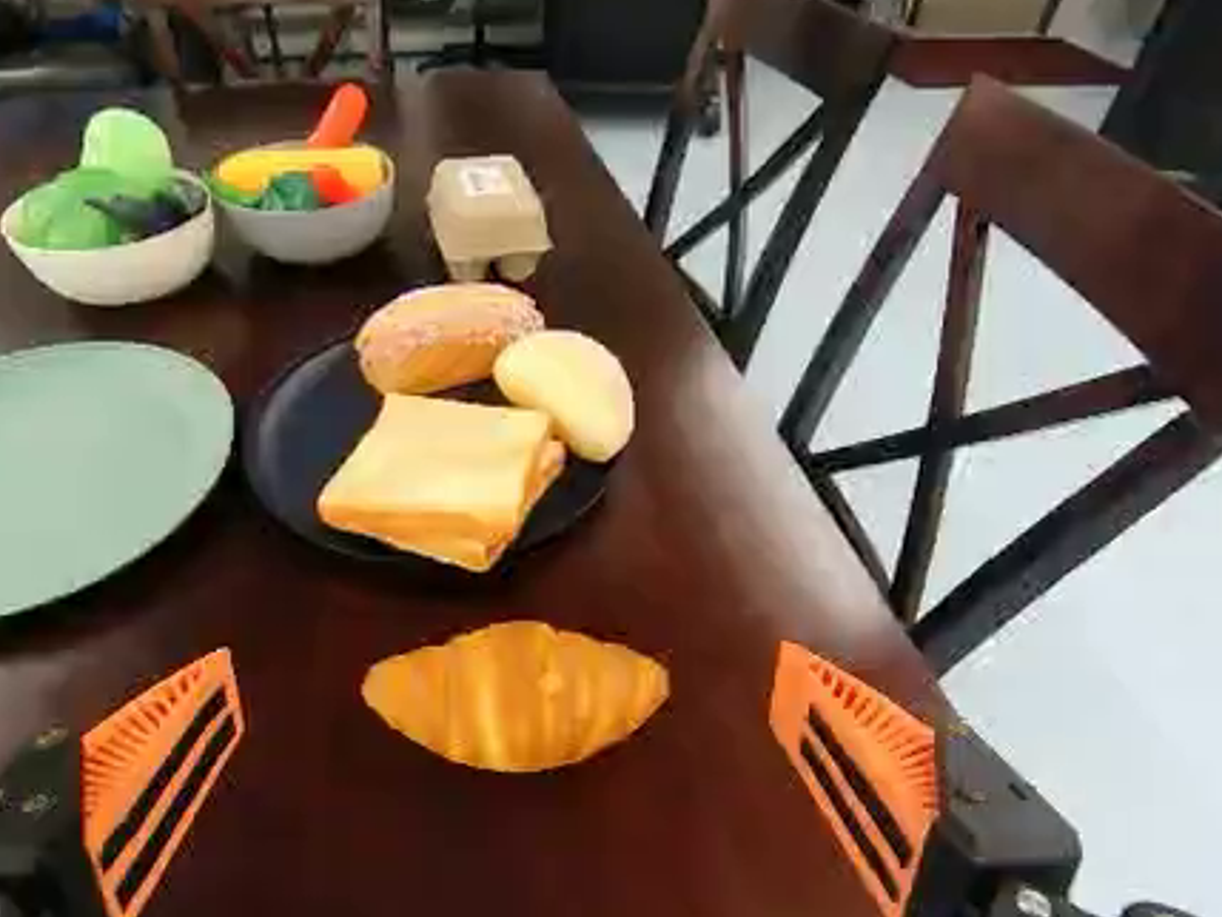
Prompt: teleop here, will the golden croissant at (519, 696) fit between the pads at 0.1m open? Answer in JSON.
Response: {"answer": true}

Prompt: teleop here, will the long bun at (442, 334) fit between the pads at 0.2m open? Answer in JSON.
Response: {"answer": true}

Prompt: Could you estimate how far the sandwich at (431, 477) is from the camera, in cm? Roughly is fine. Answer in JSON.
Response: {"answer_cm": 38}

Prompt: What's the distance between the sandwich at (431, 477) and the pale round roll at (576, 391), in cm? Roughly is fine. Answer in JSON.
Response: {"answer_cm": 11}

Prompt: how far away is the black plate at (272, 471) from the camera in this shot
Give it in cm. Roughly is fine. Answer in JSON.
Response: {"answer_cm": 43}

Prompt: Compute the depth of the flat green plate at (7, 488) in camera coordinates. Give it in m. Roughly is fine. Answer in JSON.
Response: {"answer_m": 0.42}

